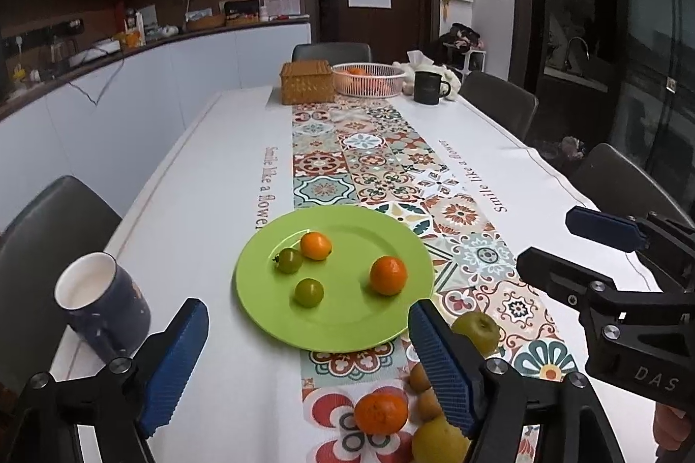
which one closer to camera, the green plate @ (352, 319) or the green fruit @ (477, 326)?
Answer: the green fruit
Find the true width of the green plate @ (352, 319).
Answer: 21.4 cm
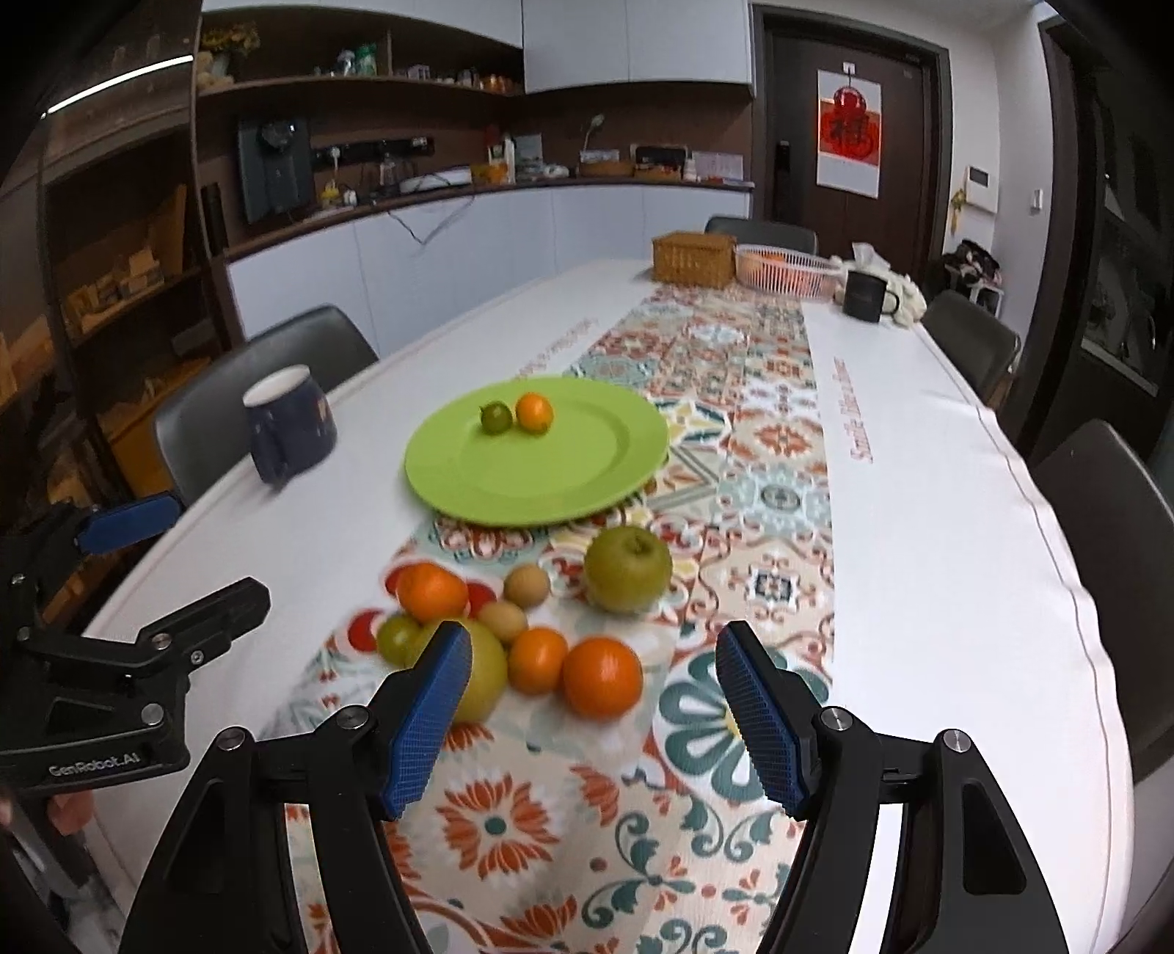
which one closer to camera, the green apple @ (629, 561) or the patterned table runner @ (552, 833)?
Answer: the patterned table runner
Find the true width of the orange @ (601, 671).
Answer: 3.6 cm
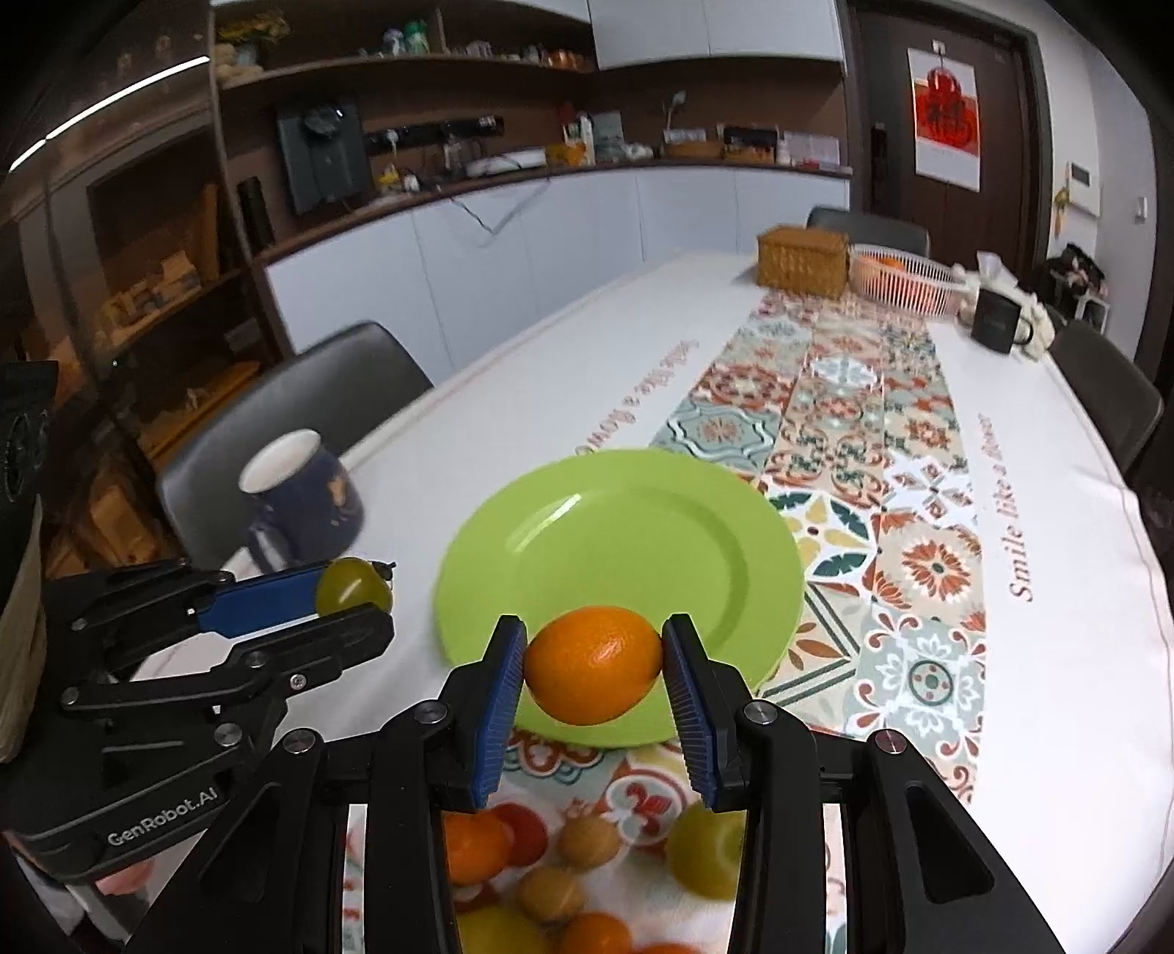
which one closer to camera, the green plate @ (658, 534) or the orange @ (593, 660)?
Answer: the orange
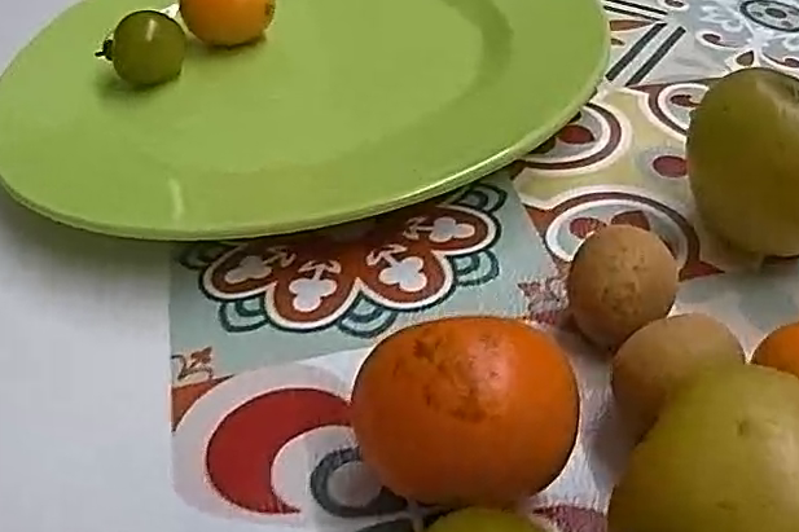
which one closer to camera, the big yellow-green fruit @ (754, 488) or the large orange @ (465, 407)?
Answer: the big yellow-green fruit
